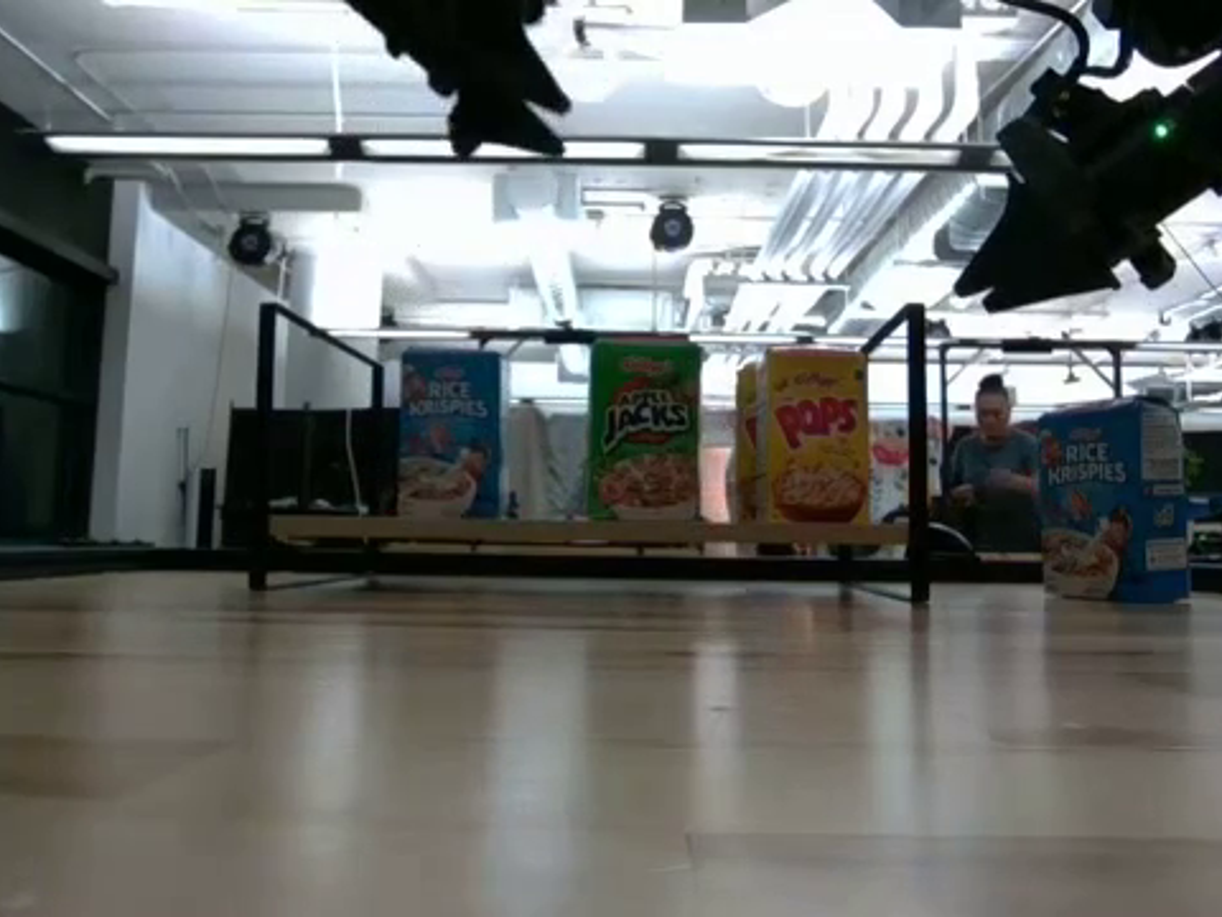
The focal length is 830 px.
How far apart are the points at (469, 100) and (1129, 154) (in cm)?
43.4
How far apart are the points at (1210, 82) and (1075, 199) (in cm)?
9.8
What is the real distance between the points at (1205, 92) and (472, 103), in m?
0.459
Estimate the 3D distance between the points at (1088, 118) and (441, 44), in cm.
40.8
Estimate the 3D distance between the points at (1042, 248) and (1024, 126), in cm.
7.3
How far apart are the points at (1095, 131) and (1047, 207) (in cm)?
8.8
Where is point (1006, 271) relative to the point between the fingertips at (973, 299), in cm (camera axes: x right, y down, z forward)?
0.0, -0.8, -4.8
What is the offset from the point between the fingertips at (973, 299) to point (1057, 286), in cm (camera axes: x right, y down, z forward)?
4.6, -0.5, -1.8
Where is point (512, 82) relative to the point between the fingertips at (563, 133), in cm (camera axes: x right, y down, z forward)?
-3.1, -1.9, -3.6
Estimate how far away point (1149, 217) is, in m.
0.470
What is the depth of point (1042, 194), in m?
0.430
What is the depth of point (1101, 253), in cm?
52.1
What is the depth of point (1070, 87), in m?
0.475
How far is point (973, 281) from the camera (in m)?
0.524
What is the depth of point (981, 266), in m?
0.518
